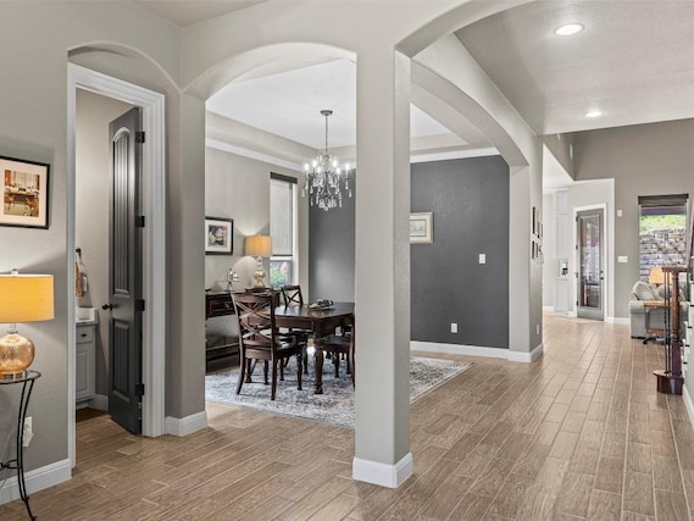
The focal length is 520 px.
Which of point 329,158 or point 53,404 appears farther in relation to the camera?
point 329,158

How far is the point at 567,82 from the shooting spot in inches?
192

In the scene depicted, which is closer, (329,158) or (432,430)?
(432,430)

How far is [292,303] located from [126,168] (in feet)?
11.8

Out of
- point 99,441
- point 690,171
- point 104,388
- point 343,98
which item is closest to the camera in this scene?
point 99,441

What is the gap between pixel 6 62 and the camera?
262 centimetres

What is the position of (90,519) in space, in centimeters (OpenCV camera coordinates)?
(-123, 125, 245)

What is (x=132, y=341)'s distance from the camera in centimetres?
368

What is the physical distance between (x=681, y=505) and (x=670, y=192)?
29.4 ft

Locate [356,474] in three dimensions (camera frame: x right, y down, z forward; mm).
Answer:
(54, 1221, 2954)

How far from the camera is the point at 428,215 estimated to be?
7378 millimetres

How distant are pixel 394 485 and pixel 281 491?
2.04 feet

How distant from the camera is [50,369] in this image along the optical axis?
2832 mm

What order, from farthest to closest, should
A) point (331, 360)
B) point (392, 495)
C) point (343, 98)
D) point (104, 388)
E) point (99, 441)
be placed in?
point (331, 360), point (343, 98), point (104, 388), point (99, 441), point (392, 495)

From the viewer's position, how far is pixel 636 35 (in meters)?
3.87

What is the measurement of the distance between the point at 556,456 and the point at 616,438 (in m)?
0.66

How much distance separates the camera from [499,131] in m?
5.26

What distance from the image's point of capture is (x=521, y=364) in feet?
20.9

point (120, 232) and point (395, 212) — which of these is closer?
point (395, 212)

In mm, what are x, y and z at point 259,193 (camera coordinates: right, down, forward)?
(-1218, -928, 7107)

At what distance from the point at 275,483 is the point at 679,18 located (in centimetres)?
403

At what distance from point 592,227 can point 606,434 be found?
26.5 feet

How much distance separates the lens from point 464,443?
140 inches
